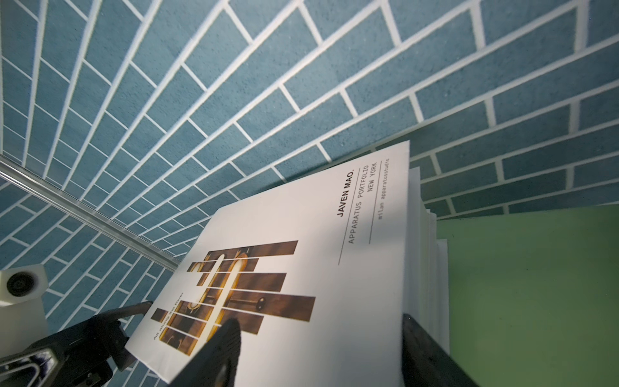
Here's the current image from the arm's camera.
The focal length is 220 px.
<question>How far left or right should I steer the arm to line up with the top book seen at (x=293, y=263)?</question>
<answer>Left 1.3 centimeters.</answer>
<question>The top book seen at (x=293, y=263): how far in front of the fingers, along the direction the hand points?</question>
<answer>5.8 centimeters.</answer>
